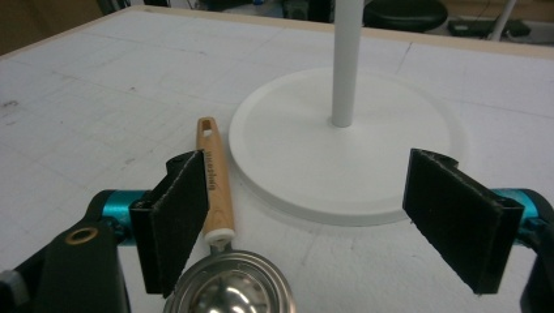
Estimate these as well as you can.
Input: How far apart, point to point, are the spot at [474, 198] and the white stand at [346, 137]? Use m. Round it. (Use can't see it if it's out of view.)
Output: 0.18 meters
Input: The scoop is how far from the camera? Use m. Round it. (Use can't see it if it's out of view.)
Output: 0.19 meters
